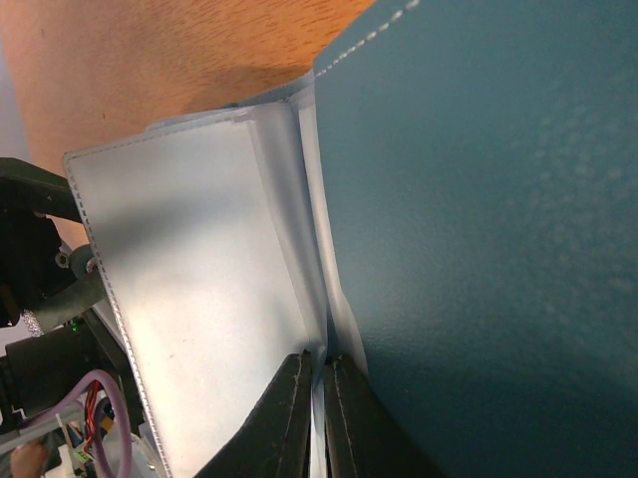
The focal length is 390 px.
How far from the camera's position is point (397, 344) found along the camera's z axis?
7.8 cm

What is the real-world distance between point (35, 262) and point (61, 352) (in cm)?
22.4

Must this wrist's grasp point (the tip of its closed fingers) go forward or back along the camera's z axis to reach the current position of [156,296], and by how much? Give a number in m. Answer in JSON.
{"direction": "forward", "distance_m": 0.019}

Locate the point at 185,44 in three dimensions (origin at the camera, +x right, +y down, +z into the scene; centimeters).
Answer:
(-4.0, -5.9, 12.0)

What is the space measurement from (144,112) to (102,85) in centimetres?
5.6

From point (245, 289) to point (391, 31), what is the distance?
67mm

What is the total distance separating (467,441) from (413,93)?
6.3 centimetres

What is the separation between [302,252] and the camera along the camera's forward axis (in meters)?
0.09

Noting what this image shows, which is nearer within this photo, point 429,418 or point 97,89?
point 429,418

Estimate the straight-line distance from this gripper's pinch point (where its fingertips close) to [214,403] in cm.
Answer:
4.3

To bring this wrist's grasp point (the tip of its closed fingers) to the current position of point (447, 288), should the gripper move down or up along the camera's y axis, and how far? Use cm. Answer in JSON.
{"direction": "up", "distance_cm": 2.5}

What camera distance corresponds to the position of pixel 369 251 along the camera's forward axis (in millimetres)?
77

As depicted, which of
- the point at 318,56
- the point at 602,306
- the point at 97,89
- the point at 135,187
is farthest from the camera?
the point at 97,89

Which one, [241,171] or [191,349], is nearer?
[241,171]

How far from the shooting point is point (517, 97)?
5.0 centimetres

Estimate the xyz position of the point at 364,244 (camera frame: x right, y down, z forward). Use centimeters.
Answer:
(1.0, 0.2, 7.8)

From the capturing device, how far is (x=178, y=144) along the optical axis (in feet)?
0.31

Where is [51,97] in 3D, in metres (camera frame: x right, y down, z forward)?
(-0.202, -0.106, 0.295)

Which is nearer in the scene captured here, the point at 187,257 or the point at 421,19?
the point at 421,19

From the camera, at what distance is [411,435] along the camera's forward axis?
0.270 ft

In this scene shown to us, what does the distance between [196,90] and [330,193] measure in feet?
0.22

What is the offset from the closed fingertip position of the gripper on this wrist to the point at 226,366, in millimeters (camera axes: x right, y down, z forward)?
(-26, 4, 17)

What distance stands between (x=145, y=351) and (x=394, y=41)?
0.11 meters

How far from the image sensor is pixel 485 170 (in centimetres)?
5.6

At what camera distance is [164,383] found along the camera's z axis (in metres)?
0.12

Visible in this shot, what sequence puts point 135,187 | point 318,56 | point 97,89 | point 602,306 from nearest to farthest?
point 602,306 < point 318,56 < point 135,187 < point 97,89

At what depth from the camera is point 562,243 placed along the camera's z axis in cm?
5.1
